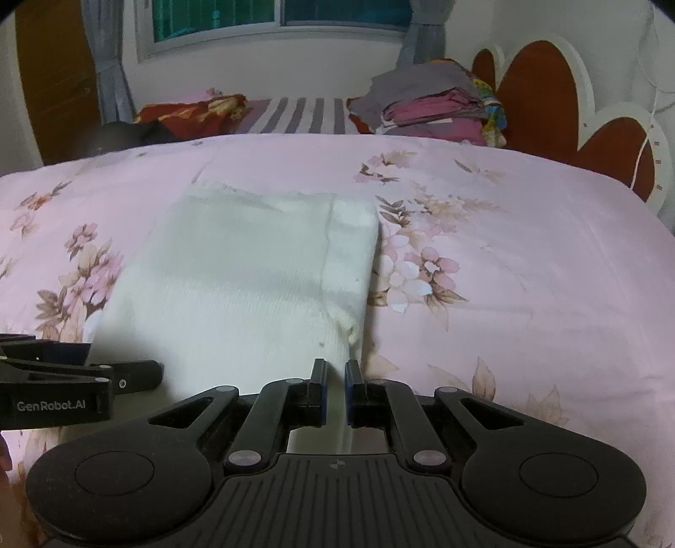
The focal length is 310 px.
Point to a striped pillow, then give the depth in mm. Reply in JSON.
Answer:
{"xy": [295, 110], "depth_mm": 1369}

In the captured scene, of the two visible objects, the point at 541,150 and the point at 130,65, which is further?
the point at 130,65

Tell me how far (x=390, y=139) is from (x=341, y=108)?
3.883 ft

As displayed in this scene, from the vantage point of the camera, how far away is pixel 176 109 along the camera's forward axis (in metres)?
1.18

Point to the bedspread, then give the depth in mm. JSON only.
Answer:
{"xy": [527, 253], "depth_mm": 289}

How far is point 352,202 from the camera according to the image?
29.0 centimetres

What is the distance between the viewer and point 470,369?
20.3 centimetres

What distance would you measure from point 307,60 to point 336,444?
6.156 feet

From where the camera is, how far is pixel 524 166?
440mm

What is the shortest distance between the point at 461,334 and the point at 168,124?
1.30m

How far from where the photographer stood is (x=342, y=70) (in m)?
1.46

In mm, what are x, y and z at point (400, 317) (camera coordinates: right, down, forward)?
(50, 20, 232)

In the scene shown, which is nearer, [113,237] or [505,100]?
[113,237]

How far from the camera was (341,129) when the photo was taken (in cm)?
117.1

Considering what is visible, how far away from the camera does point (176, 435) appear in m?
0.06

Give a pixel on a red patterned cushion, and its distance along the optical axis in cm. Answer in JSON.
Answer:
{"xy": [190, 112], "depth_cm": 111.7}

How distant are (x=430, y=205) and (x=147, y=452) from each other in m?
0.35

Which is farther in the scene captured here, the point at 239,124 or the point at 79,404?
the point at 239,124

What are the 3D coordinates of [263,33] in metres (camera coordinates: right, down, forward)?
(-0.402, -1.447, 1.284)

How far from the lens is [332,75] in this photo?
4.855 ft
